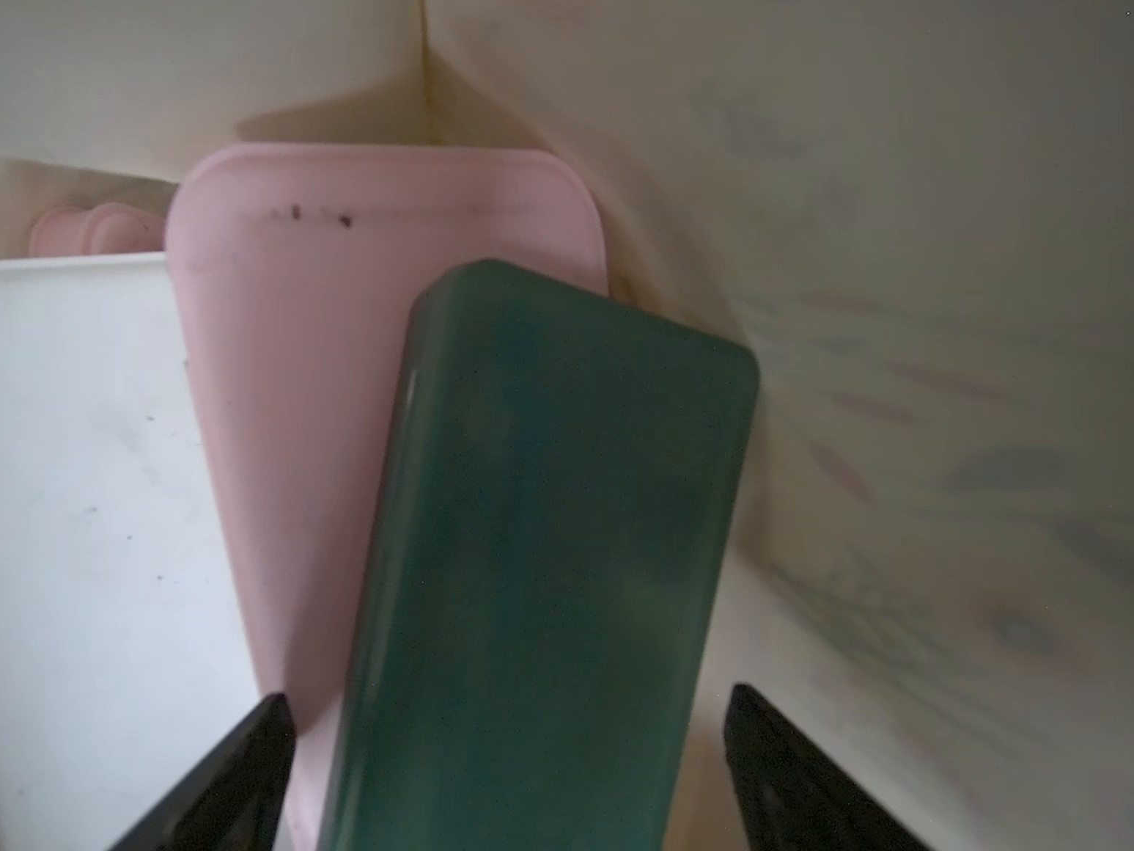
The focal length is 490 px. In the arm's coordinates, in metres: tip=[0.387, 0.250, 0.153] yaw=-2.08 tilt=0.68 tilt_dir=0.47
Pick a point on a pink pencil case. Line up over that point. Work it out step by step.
Pink pencil case: at (311, 235)
Going straight down, the gripper lands at: (497, 705)
Gap right in the image ≈ -0.038 m
Gap up in the image ≈ 0.085 m
Image right, in the arm's axes = (cos(yaw), sin(yaw)) = (cos(-2.08), sin(-2.08)) = (-0.487, -0.873)
Image up, in the arm's axes = (-sin(yaw), cos(yaw)) = (0.873, -0.487)
Move = gap right * image right + gap up * image up = -0.038 * (-0.487, -0.873) + 0.085 * (0.873, -0.487) = (0.093, -0.008) m
Goal = tip + move = (0.387, 0.250) + (0.093, -0.008) = (0.480, 0.242) m
Length of the move = sqrt(0.093^2 + (-0.008)^2) = 0.093 m
Lined up before moving (within 0.02 m)? 0.093 >= 0.02, so no
